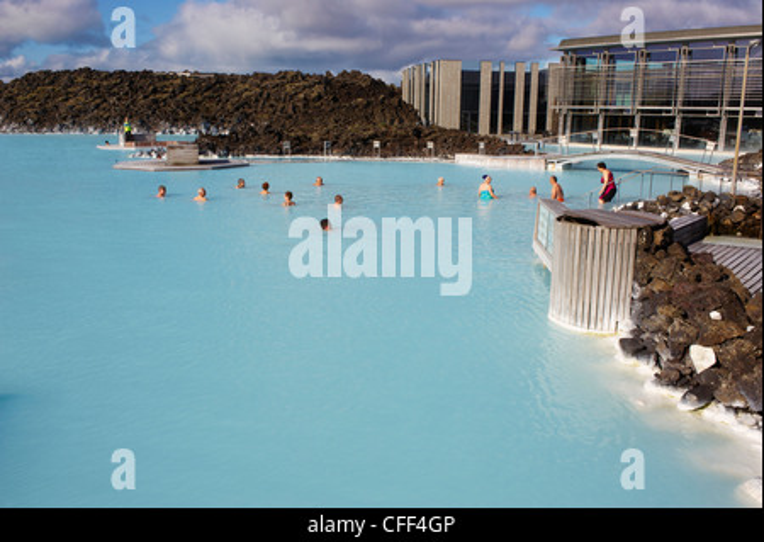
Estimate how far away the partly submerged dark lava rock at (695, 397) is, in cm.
521.5
